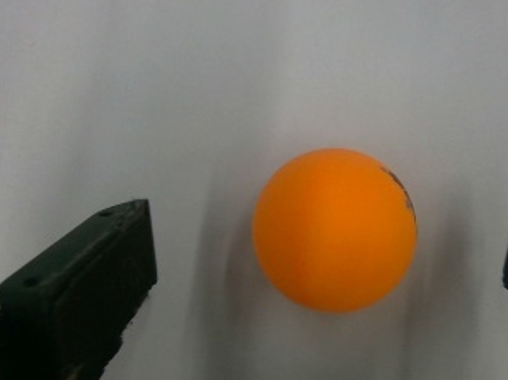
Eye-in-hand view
Q: teleop here, will the orange ball fit between the pads at 0.83 inches open?
A: no
